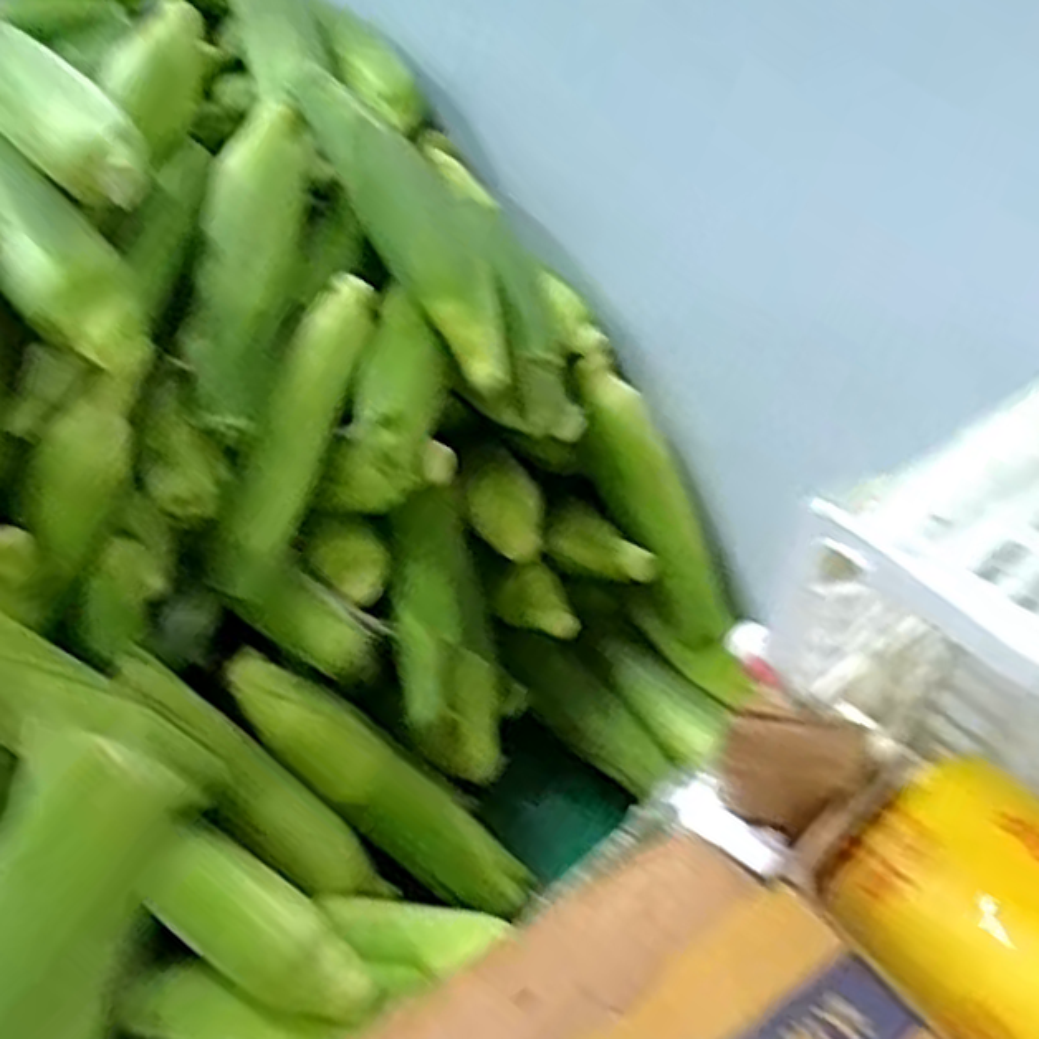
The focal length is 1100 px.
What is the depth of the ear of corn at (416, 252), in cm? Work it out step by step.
Edge pixels: (313, 66), (511, 382)
Real size ≈ 24.2 cm
Size in pixels = sqrt((511 - 313)^2 + (382 - 66)^2) = 373 px
Depth = focal length * real size / size in pixels = 1100 * 24.2 / 373 = 71.4 cm
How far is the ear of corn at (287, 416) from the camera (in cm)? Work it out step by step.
Edge pixels: (358, 277), (231, 596)
Real size ≈ 21.1 cm
Size in pixels = sqrt((358 - 231)^2 + (596 - 277)^2) = 343 px
Depth = focal length * real size / size in pixels = 1100 * 21.1 / 343 = 67.7 cm
